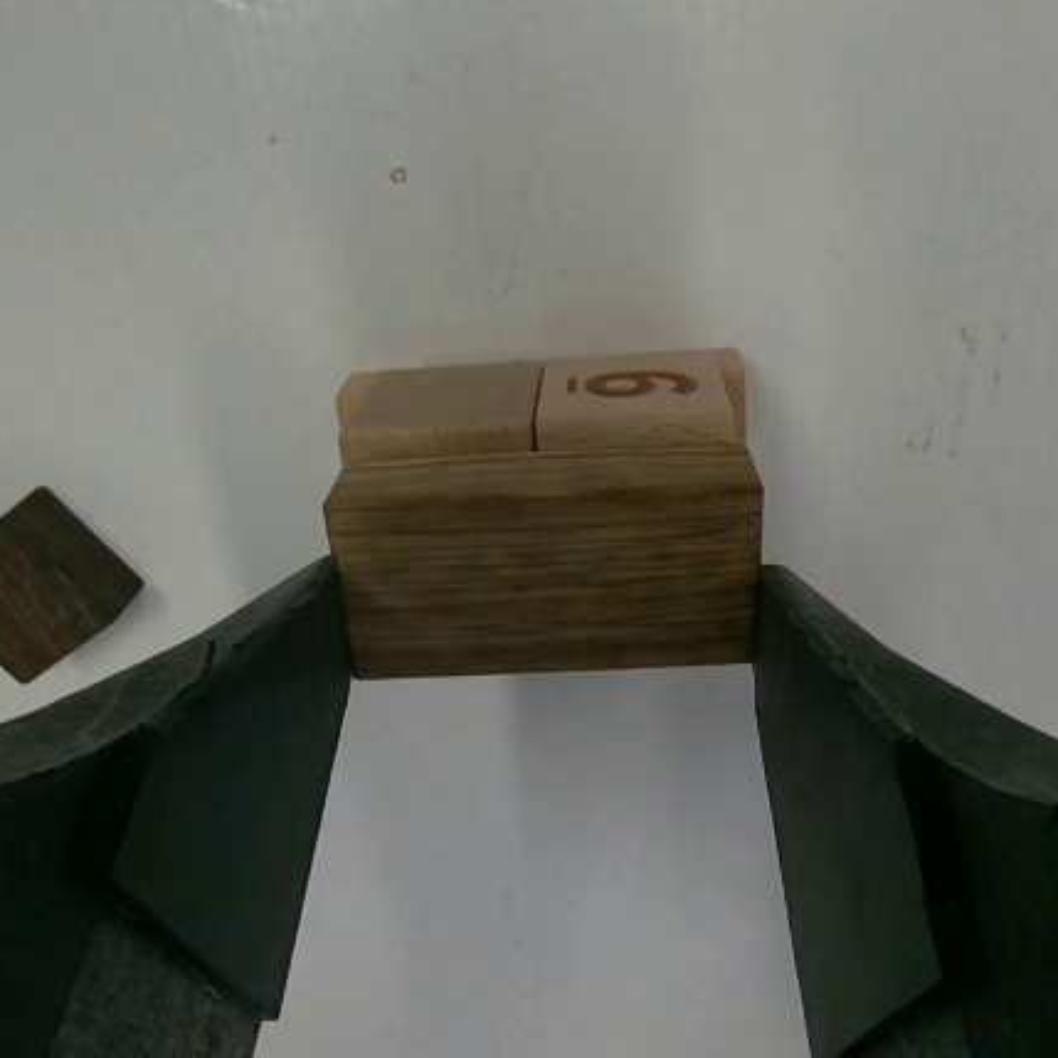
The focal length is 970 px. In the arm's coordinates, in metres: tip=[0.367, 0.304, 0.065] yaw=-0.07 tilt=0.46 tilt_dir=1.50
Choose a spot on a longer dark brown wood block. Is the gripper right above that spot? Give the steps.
Longer dark brown wood block: at (546, 563)
Going straight down, the gripper lands at: (553, 581)
Error right in the image ≈ 0.000 m
Error up in the image ≈ 0.010 m
Image right, in the arm's axes = (cos(yaw), sin(yaw)) = (cos(-0.07), sin(-0.07)) = (0.998, -0.070)
Image up, in the arm's axes = (-sin(yaw), cos(yaw)) = (0.070, 0.998)
Move = error right * image right + error up * image up = 0.000 * (0.998, -0.070) + 0.010 * (0.070, 0.998) = (0.001, 0.010) m
Goal = tip + move = (0.367, 0.304) + (0.001, 0.010) = (0.368, 0.314) m
Length of the move = sqrt(0.001^2 + 0.010^2) = 0.010 m
Lined up (within 0.02 m)? 0.010 < 0.02, so yes
